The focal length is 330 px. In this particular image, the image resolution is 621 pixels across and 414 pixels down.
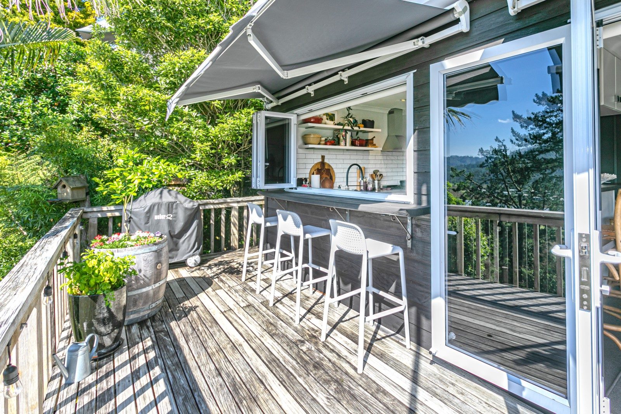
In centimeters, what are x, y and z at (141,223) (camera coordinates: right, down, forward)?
(-214, 20, 423)

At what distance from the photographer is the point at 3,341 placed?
40.5 inches

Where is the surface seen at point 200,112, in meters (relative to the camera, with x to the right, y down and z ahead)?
(-1.93, -1.66, 5.83)

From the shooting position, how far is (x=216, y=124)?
19.7 ft

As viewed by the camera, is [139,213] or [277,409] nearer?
[277,409]

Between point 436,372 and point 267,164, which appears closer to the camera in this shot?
point 436,372

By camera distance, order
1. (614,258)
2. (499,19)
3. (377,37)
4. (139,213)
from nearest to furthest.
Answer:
(614,258), (499,19), (377,37), (139,213)

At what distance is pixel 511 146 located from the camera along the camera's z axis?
77.0 inches

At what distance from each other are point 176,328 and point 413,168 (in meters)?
2.37

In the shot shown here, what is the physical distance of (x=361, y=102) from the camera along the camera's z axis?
3.32 metres

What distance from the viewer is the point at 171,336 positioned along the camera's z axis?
271 centimetres

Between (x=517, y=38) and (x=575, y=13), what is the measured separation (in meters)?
0.53

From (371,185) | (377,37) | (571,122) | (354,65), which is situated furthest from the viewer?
(371,185)

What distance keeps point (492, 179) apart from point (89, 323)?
285cm

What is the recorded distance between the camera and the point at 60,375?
7.23 feet

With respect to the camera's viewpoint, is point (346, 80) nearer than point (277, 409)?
No

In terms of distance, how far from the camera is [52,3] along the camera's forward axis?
7.73m

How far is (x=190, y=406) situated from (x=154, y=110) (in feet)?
14.9

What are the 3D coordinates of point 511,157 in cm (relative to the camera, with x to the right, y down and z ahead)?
(118, -29, 196)

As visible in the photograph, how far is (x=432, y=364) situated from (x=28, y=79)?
8.37 metres

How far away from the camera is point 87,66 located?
5641mm

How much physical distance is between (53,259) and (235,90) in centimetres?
274

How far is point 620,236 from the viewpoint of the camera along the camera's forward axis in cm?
173
